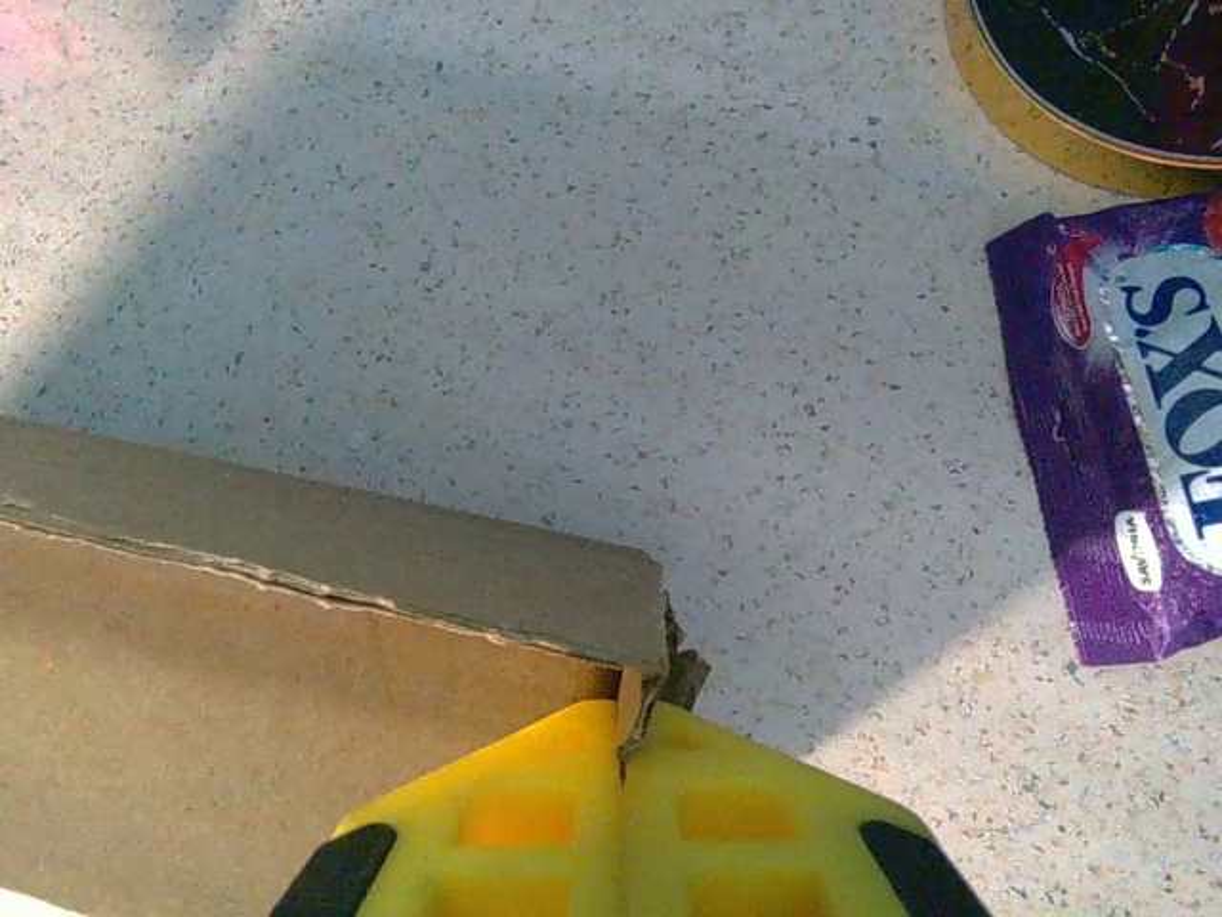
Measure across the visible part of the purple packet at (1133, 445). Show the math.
Actual span ~ 13.3 cm
Endpoints: (1103, 213), (1161, 658)
Span in pixels = sqrt((1161 - 1103)**2 + (658 - 213)**2) = 449 px
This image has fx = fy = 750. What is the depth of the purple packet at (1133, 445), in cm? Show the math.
Distance from the camera = focal length * actual span / span in pixels = 750 * 13.3 / 449 = 22.2 cm
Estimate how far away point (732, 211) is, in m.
0.266
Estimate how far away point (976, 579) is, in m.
0.234
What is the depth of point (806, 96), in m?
0.267
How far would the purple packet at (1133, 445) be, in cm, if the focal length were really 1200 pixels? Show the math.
Distance from the camera = focal length * actual span / span in pixels = 1200 * 13.3 / 449 = 35.5 cm
